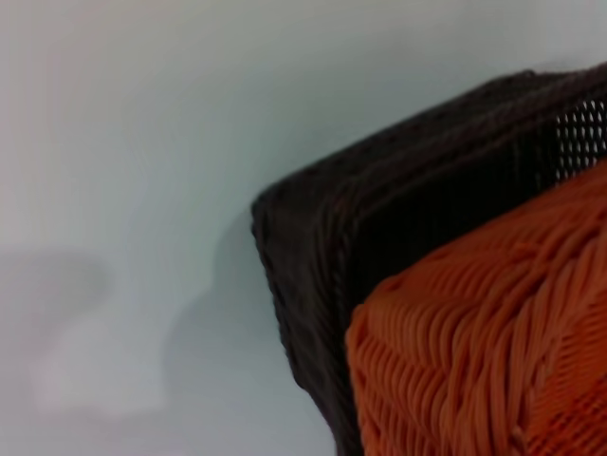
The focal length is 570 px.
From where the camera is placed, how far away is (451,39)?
372 mm

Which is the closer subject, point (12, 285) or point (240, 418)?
point (12, 285)

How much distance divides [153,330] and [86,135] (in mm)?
108

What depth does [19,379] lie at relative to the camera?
0.893ft

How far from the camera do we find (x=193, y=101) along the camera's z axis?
283mm

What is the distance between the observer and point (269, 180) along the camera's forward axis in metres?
0.321

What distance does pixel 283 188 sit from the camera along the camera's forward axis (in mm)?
310

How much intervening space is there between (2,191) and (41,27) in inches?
2.75

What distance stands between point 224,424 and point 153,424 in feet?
0.156

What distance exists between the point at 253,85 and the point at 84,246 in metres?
0.116

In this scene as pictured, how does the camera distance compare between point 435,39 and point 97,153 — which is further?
point 435,39

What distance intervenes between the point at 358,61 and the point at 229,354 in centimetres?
18.8

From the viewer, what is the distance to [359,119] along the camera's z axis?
13.60 inches

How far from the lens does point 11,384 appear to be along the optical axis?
0.889 ft

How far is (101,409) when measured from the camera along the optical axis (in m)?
0.302

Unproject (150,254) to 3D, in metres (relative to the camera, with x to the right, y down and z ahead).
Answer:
(-0.081, 0.013, 0.292)

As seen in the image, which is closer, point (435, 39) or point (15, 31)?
point (15, 31)

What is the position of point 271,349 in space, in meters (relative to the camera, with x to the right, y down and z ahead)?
(-0.024, 0.075, 0.359)

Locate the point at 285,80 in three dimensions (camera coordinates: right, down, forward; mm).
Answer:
(-13, -80, 310)

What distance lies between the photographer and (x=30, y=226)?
255mm

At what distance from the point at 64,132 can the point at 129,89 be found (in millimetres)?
34
